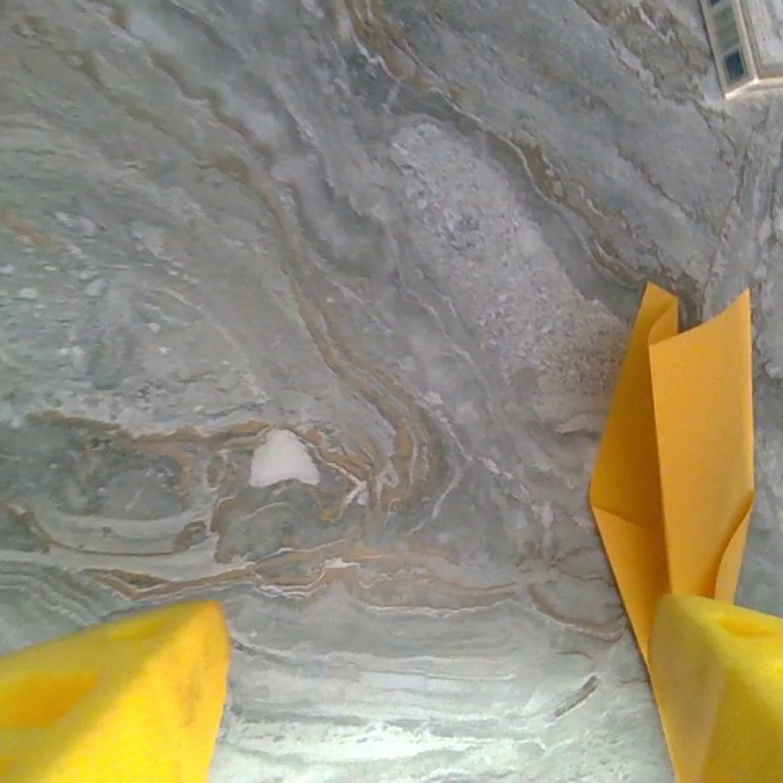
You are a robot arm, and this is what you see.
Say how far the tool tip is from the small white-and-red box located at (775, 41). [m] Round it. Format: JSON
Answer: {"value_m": 0.35}
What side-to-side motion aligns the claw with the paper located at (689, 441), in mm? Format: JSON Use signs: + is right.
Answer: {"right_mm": 97}
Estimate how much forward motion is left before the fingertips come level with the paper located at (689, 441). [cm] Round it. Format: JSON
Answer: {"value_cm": 14}
